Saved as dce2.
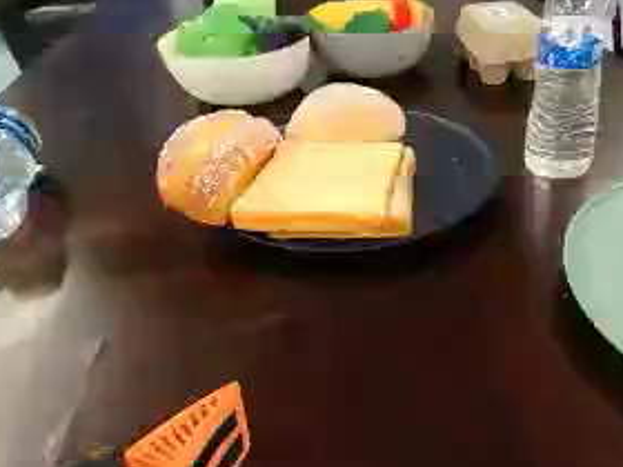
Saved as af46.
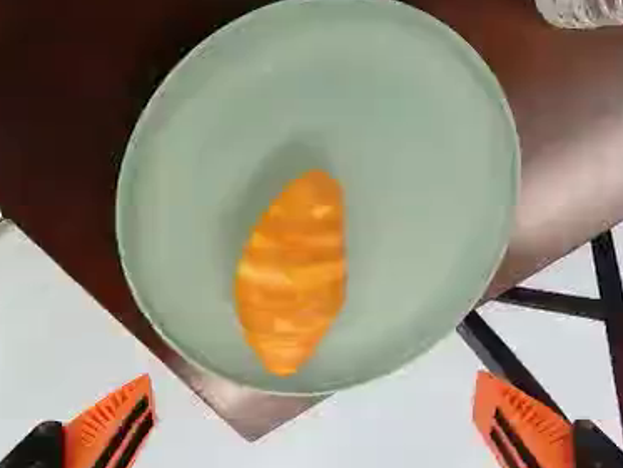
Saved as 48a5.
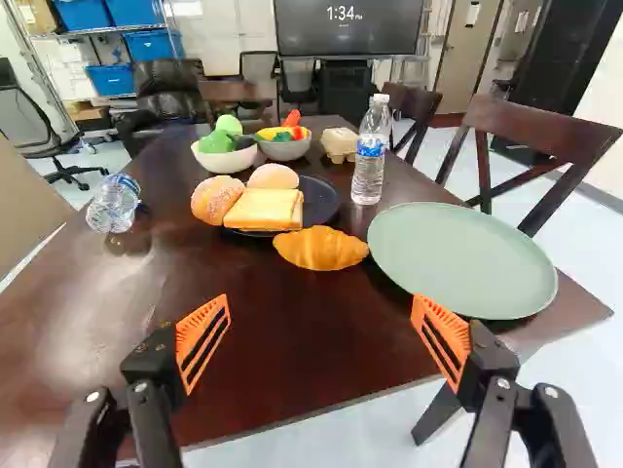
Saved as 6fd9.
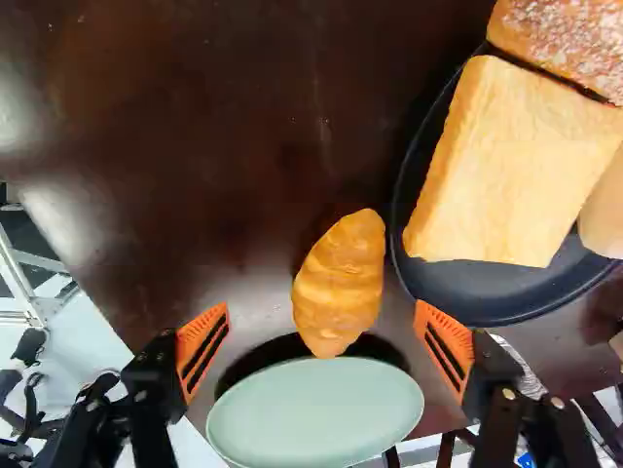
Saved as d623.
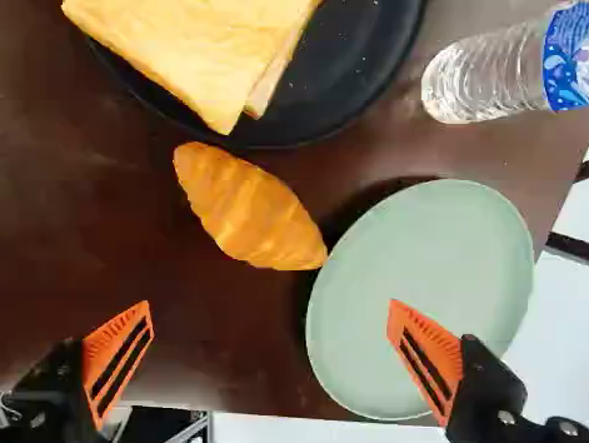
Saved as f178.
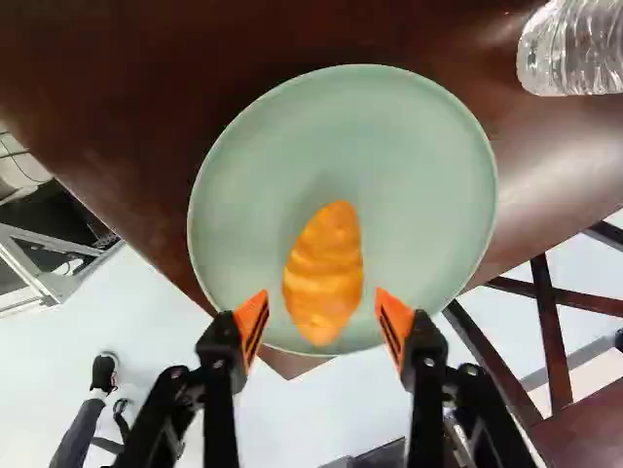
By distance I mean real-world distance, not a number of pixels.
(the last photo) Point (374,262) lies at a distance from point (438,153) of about 10.4 cm.
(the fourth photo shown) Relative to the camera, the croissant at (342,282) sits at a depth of 15.8 cm.
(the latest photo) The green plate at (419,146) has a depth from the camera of 17.2 cm.
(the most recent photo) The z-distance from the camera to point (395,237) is 21.0 cm.
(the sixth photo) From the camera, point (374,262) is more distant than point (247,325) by 7.5 cm.
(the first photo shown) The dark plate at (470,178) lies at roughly 45.0 cm from the camera.
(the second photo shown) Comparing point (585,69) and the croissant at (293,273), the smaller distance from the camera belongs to the croissant at (293,273).
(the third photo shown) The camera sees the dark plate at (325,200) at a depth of 48.2 cm.
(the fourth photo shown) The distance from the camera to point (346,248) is 15.6 cm.
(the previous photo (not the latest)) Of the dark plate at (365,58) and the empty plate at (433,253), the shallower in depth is the dark plate.
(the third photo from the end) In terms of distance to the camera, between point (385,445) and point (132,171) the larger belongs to point (385,445).
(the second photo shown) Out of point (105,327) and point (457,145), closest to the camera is point (457,145).
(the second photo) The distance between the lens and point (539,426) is 12.8 cm.
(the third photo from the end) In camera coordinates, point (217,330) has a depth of 16.1 cm.
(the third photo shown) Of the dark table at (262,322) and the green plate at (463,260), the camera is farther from the green plate.
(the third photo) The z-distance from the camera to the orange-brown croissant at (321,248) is 32.0 cm.
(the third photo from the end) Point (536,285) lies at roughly 22.1 cm from the camera.
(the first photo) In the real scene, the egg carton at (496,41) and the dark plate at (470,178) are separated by 24.6 cm, point to point.
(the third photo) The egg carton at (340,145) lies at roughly 62.1 cm from the camera.
